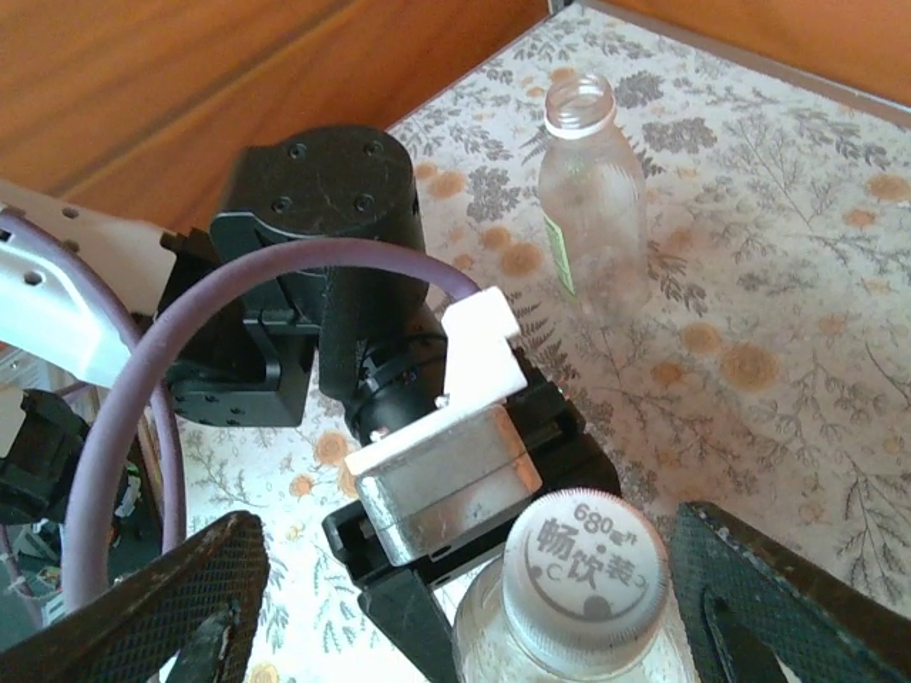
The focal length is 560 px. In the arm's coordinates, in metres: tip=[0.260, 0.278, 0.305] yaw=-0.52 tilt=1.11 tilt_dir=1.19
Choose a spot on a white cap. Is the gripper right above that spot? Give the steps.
White cap: at (587, 567)
Spot straight below the gripper: (602, 675)
Error right in the image: about 0.019 m (measured parallel to the ground, though from here the point appears left of the landing spot)
Error up in the image: about -0.004 m
Image right, in the arm's axes = (cos(yaw), sin(yaw)) = (cos(-0.52), sin(-0.52)) = (0.868, -0.497)
Image up, in the arm's axes = (-sin(yaw), cos(yaw)) = (0.497, 0.868)
Move = error right * image right + error up * image up = 0.019 * (0.868, -0.497) + (-0.004) * (0.497, 0.868) = (0.015, -0.013) m
Target = tip + move = (0.260, 0.278) + (0.015, -0.013) = (0.275, 0.265) m
Length of the move = sqrt(0.015^2 + (-0.013)^2) = 0.01985 m
Lined up (within 0.02 m)? 0.01985 < 0.02, so yes
